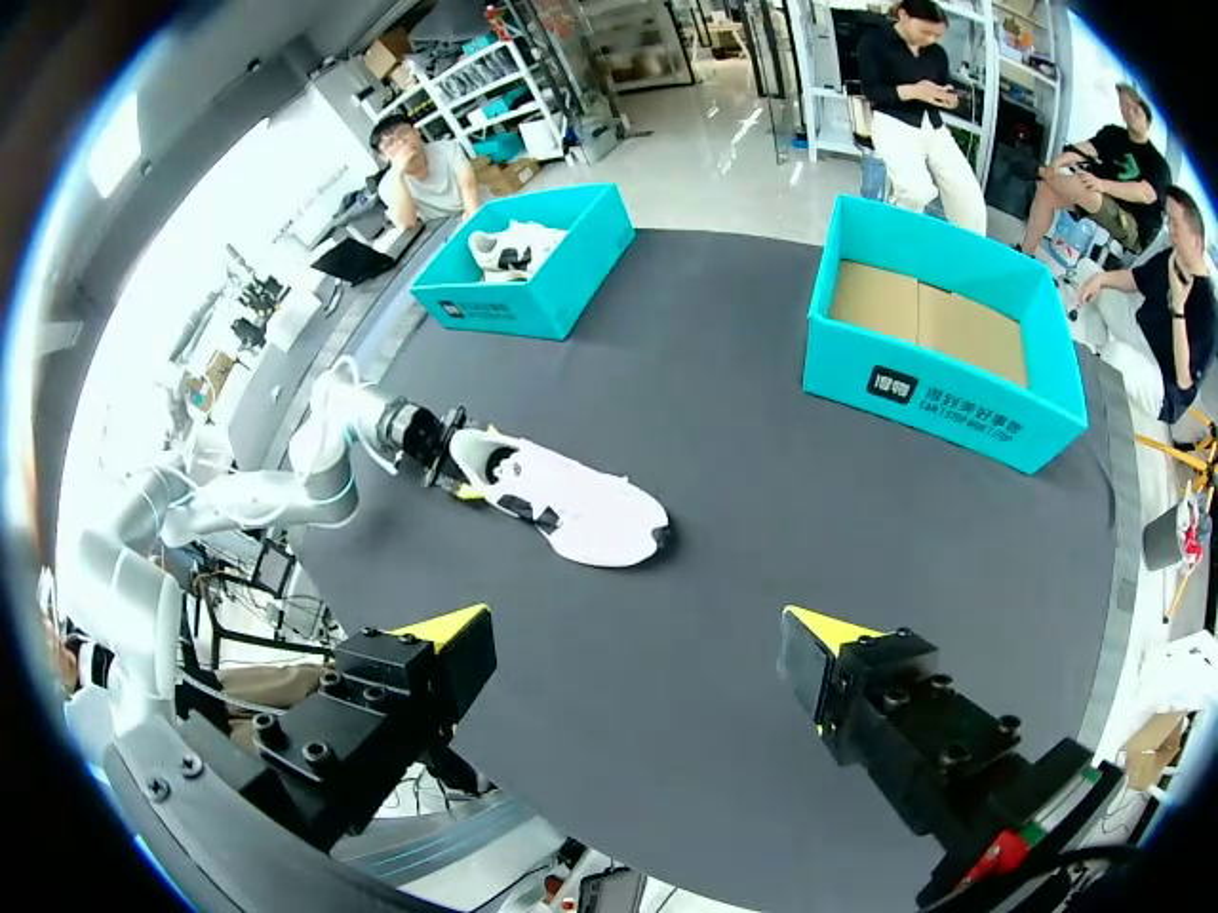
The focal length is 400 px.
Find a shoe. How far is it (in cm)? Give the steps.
Position in the image: (594, 518)
Endpoints: (542, 533), (571, 460)
Size in the image = sqrt((571 - 542)^2 + (533 - 460)^2) = 79 px
True size ≈ 9.4 cm
Depth = focal length * true size / size in the image = 400 * 9.4 / 79 = 47.6 cm
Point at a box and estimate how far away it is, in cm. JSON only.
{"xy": [954, 347], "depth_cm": 43.7}
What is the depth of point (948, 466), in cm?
39.2
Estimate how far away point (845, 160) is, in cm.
189.7
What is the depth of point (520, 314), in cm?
61.7
